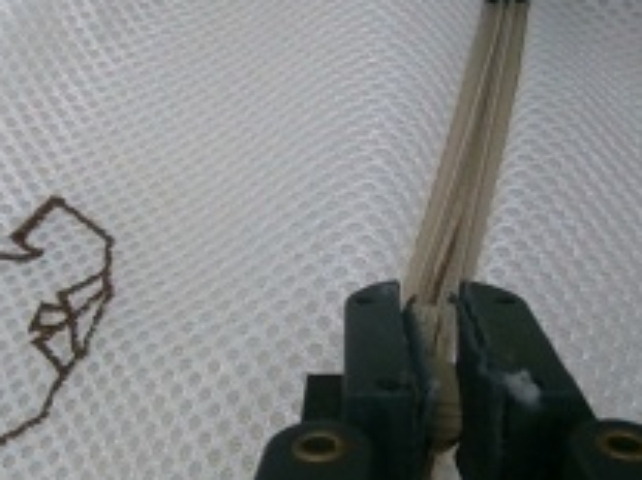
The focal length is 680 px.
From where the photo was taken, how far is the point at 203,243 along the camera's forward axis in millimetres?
164

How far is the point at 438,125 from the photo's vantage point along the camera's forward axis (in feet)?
0.572

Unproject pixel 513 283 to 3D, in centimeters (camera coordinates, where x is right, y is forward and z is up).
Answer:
(4.1, 14.1, -0.9)

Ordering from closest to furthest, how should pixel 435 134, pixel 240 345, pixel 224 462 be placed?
pixel 224 462, pixel 240 345, pixel 435 134

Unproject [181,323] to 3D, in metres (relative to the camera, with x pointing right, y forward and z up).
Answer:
(-0.031, 0.153, -0.019)

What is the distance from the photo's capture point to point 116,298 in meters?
0.158

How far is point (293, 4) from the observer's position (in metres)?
0.205

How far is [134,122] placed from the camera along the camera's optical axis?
18.5 cm

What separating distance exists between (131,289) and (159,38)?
79 millimetres

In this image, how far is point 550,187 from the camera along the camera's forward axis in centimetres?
15.8

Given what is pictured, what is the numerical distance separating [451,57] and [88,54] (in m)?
0.101

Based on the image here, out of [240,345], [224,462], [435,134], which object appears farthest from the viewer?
[435,134]

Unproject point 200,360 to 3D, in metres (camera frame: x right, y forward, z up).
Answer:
(-0.025, 0.143, -0.026)

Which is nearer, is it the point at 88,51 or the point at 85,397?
the point at 85,397

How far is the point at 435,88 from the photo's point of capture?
0.595 feet

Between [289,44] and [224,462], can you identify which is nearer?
[224,462]

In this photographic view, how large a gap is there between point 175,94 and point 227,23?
0.097 feet

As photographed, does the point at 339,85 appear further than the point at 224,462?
Yes

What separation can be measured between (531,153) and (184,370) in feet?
0.315

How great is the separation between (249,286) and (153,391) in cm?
3.1

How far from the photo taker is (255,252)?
0.161 meters

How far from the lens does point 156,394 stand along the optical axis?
0.142 m

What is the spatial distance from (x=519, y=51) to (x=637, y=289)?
75 millimetres
